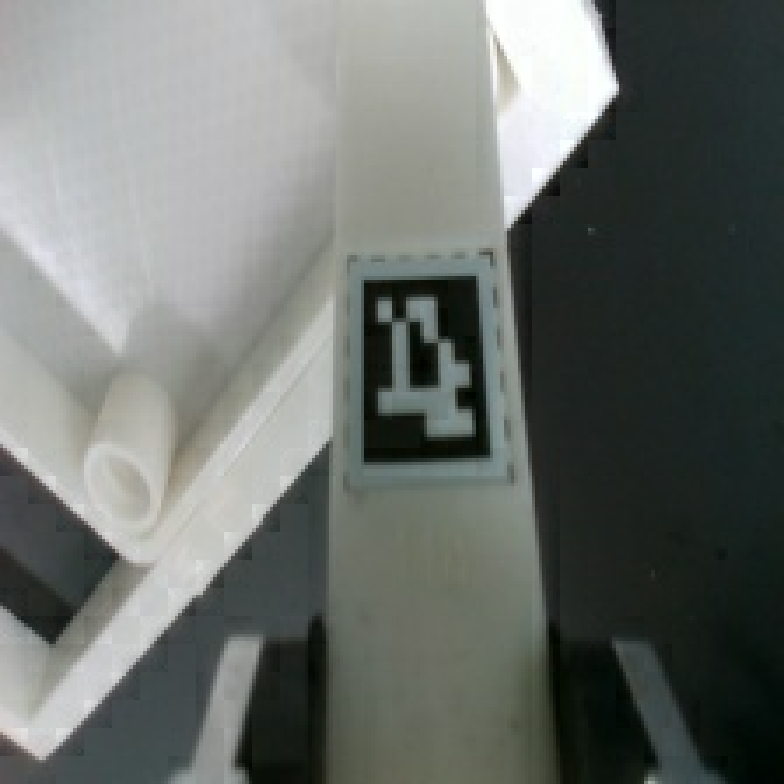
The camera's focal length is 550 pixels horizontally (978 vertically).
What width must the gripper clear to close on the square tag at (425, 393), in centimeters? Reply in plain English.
The square tag at (425, 393) has a width of 2.4 cm.

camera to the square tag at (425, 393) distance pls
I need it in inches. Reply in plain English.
The square tag at (425, 393) lies at roughly 3.4 in from the camera.

